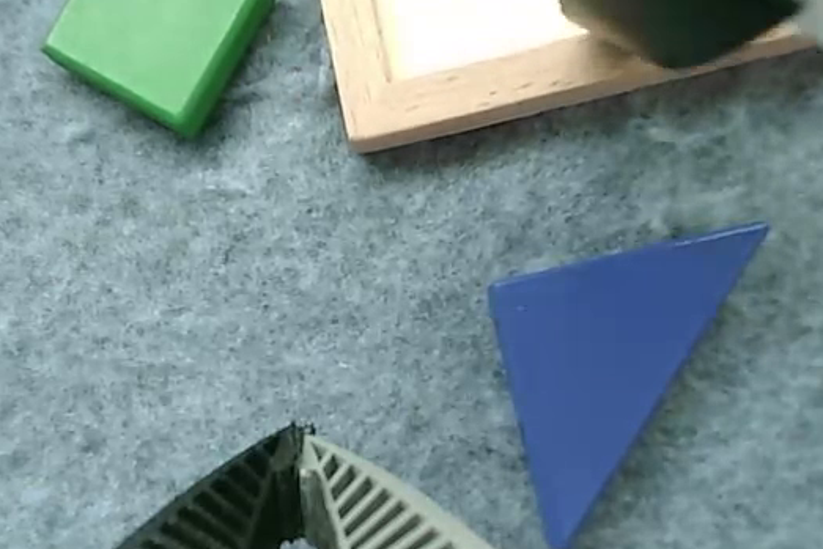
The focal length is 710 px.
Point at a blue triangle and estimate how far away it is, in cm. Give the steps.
Position in the image: (616, 359)
Opposite edges: (497, 282), (664, 389)
Size in pixels = √((664 - 497)² + (389 - 282)²) = 198 px
Physical size ≈ 3.2 cm
Distance from the camera = focal length · physical size / size in pixels = 710 · 3.2 / 198 = 11.5 cm
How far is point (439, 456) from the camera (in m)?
0.130
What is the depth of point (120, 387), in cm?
14.2
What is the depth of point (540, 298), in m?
0.120
